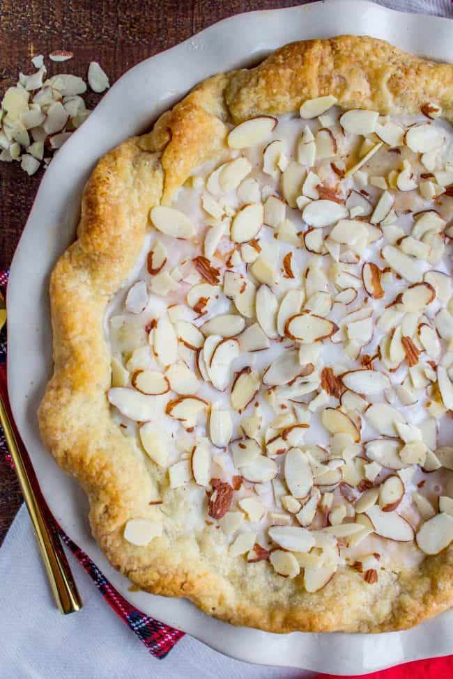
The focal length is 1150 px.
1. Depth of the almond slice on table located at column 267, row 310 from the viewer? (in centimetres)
45.9 centimetres
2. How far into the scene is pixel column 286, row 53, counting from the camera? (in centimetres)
45.1 centimetres
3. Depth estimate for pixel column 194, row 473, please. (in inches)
17.9 inches
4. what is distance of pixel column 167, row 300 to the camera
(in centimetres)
45.8 centimetres
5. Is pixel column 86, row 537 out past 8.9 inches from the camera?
Yes
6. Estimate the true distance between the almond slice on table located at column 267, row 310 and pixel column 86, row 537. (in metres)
0.117 metres
